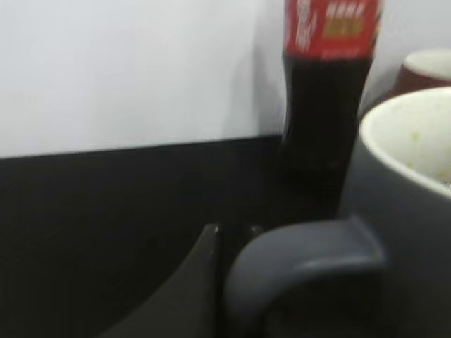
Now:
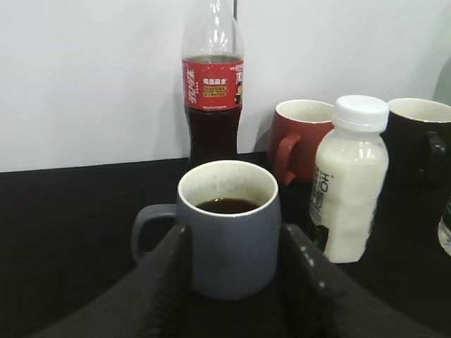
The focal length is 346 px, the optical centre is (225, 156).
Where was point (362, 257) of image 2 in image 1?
out of view
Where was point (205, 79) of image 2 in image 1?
[330, 8]
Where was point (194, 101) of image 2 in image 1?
[306, 45]
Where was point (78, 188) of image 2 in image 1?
[131, 175]
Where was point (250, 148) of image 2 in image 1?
hidden
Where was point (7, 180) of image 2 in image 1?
[43, 164]
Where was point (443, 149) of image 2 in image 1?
out of view
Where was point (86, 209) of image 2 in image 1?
[143, 205]
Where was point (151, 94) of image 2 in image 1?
[223, 49]
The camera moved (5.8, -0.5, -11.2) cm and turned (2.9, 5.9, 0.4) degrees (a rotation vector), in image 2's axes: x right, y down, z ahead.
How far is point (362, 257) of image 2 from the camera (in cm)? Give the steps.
Match in image 1: out of view, so can't triangulate
Depth by eye ≈ 30.9 cm
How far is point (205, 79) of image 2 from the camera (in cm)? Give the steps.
Match in image 1: (330, 8)
Lens distortion: small
Corrected for the turn = (330, 8) rotated by (-2.9, -5.9, -0.4) degrees = (290, 31)
Shift in x = 290 - 205 = 85 px
Pixels from centre = 290 - 225 = 65 px
Depth = (focal length × move right - pixels from centre × move ahead) / shift = (346 × 5.8 - 65 × (-11.2)) / 85 = (2006.8 - (-728)) / 85 = 2734.8 / 85 = 32.2 cm
